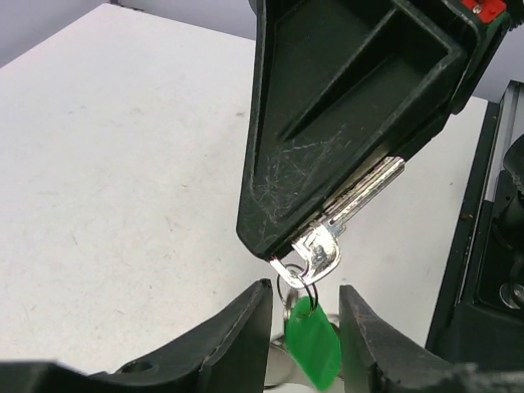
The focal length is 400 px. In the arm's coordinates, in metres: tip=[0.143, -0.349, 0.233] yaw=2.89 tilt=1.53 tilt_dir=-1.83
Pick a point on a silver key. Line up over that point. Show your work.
Silver key: pixel (350, 206)
Spot straight below the gripper: (302, 291)
Gap right in the image ≈ 0.014 m
Gap up in the image ≈ 0.010 m
Image right, in the arm's axes = (cos(yaw), sin(yaw)) = (cos(2.89), sin(2.89)) = (-0.969, 0.249)
Image up, in the arm's axes = (-sin(yaw), cos(yaw)) = (-0.249, -0.969)
Move = gap right × image right + gap up × image up = 0.014 × (-0.969, 0.249) + 0.010 × (-0.249, -0.969) = (-0.016, -0.006) m
Goal = tip + move = (0.143, -0.349) + (-0.016, -0.006) = (0.127, -0.355) m
Distance to move = √((-0.016)² + (-0.006)²) = 0.017 m
Already lined up (within 0.02 m)? 0.017 < 0.02, so yes
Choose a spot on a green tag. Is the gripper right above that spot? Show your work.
Green tag: pixel (315, 341)
Spot straight below the gripper: (302, 291)
Gap right in the image ≈ 0.004 m
Gap up in the image ≈ -0.017 m
Image right, in the arm's axes = (cos(yaw), sin(yaw)) = (cos(2.89), sin(2.89)) = (-0.969, 0.249)
Image up, in the arm's axes = (-sin(yaw), cos(yaw)) = (-0.249, -0.969)
Move = gap right × image right + gap up × image up = 0.004 × (-0.969, 0.249) + (-0.017) × (-0.249, -0.969) = (0.000, 0.017) m
Goal = tip + move = (0.143, -0.349) + (0.000, 0.017) = (0.143, -0.332) m
Distance to move = √(0.000² + 0.017²) = 0.017 m
Lined up (within 0.02 m)? 0.017 < 0.02, so yes
